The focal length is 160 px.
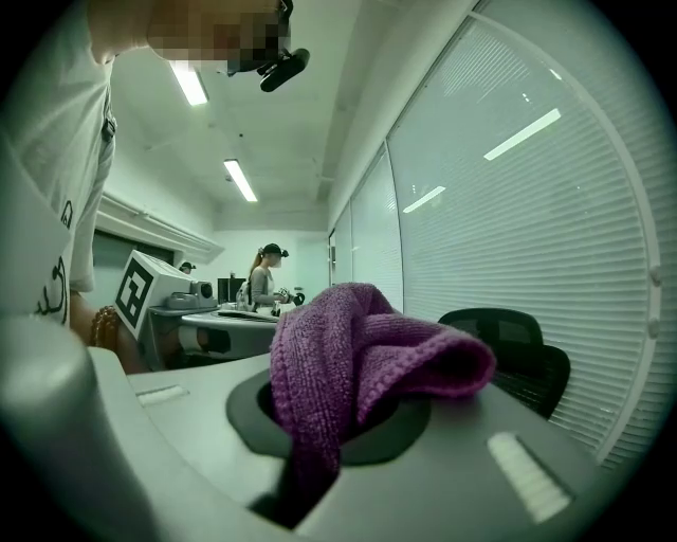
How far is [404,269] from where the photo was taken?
1.019 m

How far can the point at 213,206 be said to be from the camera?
3414 mm

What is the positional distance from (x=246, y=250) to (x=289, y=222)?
1.320 m

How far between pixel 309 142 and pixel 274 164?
884 mm

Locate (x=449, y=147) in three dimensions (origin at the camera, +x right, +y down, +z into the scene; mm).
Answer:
(545, -579, 574)

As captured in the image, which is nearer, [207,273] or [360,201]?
[360,201]

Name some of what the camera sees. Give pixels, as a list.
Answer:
- purple cloth (360, 348)

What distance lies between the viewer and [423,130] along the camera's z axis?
2.322ft

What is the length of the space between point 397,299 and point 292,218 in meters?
3.757

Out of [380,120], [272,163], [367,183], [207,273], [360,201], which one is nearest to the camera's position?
[380,120]

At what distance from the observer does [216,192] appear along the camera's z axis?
3.144 meters

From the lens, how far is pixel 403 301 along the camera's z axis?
1023mm

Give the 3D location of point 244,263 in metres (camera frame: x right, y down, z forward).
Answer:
(-2.343, -0.096, 3.746)

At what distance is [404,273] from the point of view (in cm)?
101.9

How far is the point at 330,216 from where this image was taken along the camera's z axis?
371.9 cm

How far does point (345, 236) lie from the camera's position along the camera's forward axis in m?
2.507

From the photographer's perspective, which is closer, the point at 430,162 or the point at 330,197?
the point at 430,162

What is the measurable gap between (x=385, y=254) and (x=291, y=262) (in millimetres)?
3142
